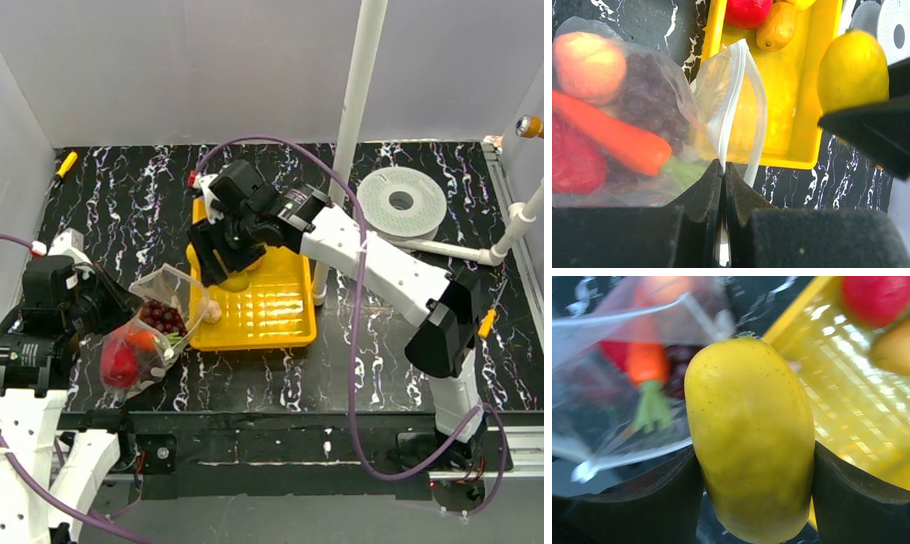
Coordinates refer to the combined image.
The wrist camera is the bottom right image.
The yellow fruit at (750,416) sits 9.5 cm from the camera.
